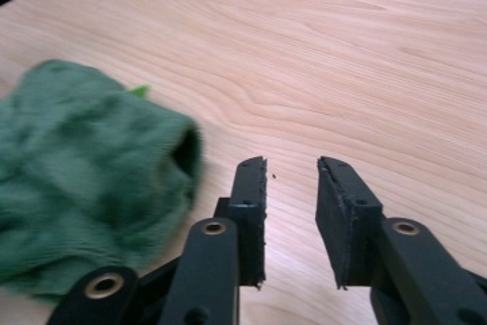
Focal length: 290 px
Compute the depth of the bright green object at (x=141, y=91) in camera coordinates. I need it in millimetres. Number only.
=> 250
